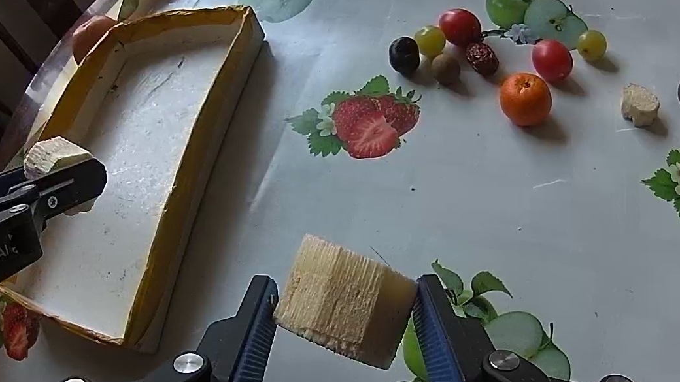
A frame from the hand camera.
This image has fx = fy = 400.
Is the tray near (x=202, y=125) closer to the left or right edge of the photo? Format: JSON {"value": "left"}
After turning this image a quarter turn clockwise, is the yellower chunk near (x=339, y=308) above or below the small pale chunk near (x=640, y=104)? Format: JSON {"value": "above"}
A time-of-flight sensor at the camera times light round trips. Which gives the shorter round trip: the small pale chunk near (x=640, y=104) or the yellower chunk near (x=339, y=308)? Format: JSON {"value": "the yellower chunk"}
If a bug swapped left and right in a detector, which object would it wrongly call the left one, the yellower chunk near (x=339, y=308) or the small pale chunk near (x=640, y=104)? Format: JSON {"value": "the small pale chunk"}
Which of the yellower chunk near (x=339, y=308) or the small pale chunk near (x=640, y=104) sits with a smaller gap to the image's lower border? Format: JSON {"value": "the yellower chunk"}
